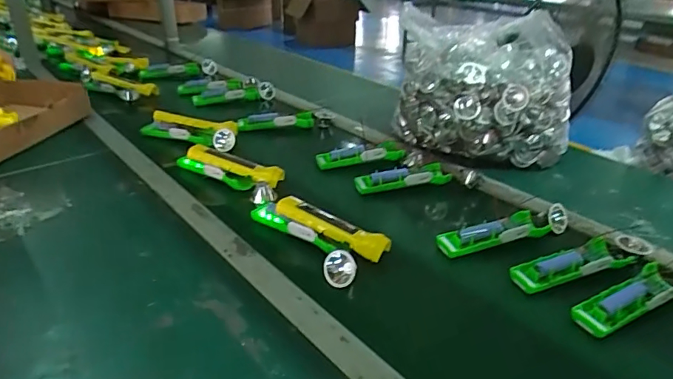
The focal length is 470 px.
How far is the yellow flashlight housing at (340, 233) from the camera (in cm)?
65.1
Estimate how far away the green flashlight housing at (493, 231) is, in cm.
66.9
